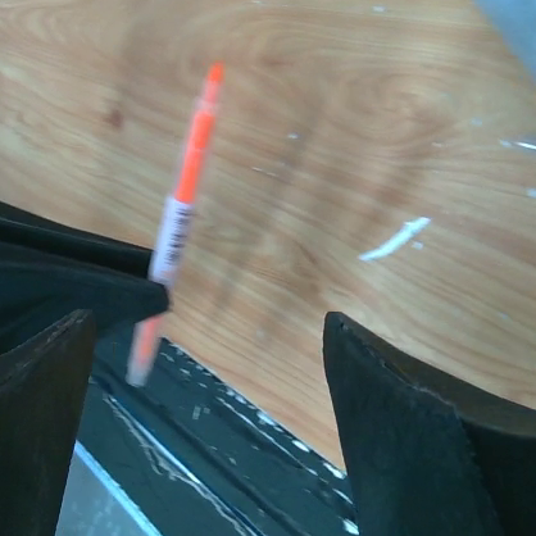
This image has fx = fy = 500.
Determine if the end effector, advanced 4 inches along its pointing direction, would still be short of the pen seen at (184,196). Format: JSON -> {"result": false}
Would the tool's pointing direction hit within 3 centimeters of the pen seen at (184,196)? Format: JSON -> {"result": true}
